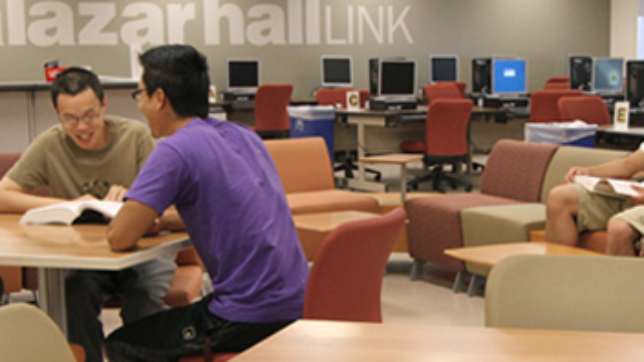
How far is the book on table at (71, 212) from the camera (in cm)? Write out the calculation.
Edge pixels: (23, 214), (119, 210)
Actual span ≈ 30.5 cm
Span in pixels = sqrt((119 - 23)^2 + (214 - 210)^2) = 96 px
Focal length ≈ 1090 px
Depth = focal length * actual span / span in pixels = 1090 * 30.5 / 96 = 346.3 cm
